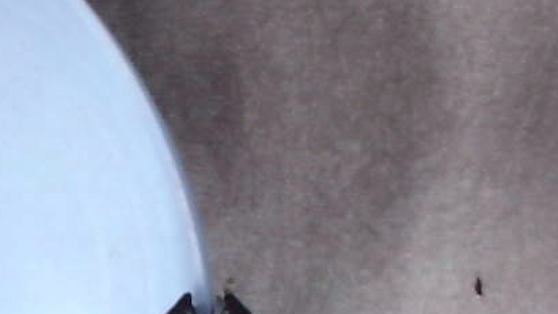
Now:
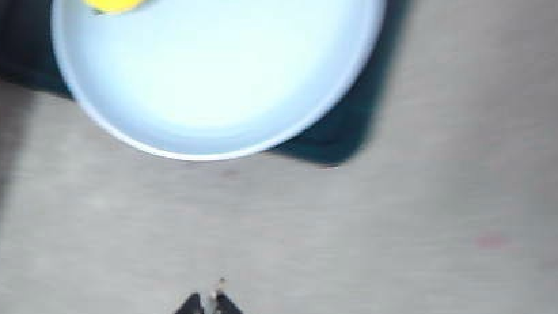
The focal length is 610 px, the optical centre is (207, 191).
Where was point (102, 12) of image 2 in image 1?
out of view
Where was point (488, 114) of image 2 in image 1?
out of view
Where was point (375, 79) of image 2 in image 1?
out of view
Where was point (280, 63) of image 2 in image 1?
out of view
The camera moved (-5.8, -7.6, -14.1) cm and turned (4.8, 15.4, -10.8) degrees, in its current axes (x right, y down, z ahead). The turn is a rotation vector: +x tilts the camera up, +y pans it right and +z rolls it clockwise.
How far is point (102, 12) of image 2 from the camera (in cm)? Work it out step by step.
Same point in image 1: out of view, so can't triangulate
Depth by eye ≈ 39.4 cm
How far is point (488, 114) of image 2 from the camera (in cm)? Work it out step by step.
Same point in image 1: out of view, so can't triangulate
Depth by eye ≈ 36.9 cm
